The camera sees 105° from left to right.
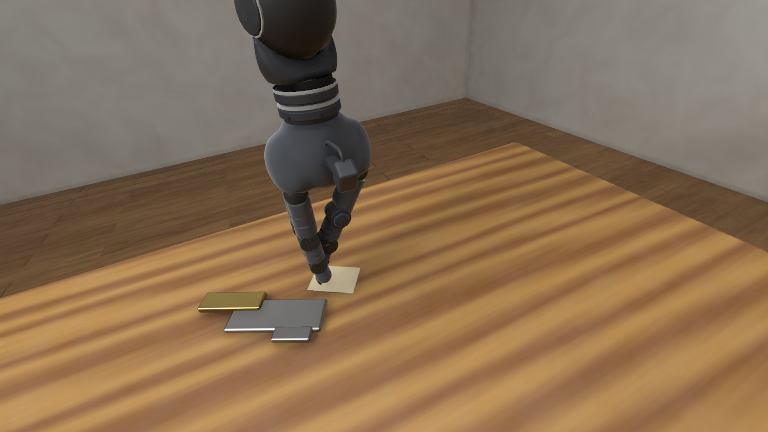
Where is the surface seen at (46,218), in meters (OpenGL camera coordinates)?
(-2.813, -0.021, -2.491)

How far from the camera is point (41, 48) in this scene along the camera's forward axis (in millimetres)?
2368

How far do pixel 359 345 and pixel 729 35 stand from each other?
9.747 ft

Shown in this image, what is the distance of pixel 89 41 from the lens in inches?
96.78

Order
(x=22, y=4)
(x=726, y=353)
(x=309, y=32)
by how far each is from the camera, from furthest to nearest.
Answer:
(x=22, y=4) > (x=726, y=353) > (x=309, y=32)

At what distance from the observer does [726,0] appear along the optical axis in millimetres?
1848

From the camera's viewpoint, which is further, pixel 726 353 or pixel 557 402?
pixel 726 353

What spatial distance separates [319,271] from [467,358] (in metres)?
0.201

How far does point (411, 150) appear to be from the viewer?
118.48 inches

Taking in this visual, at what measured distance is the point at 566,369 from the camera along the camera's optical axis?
0.323 metres

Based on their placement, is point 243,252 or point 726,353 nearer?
point 726,353

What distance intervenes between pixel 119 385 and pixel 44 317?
21.5 cm

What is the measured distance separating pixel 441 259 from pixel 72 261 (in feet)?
8.823

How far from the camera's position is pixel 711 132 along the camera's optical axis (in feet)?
6.862

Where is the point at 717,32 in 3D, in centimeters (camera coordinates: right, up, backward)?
(214.4, 118.0, -192.2)

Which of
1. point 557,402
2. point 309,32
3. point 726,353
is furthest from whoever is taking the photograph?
point 726,353

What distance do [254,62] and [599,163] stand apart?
3.347 metres

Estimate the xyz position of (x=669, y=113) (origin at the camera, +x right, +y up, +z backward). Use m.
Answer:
(2.167, 0.778, -2.269)

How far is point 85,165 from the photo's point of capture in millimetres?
2864

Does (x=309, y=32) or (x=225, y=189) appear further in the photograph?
(x=225, y=189)

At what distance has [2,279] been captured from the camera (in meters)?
1.922

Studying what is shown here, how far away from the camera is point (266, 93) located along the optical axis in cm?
320.1

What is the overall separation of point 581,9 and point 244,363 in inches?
138.70
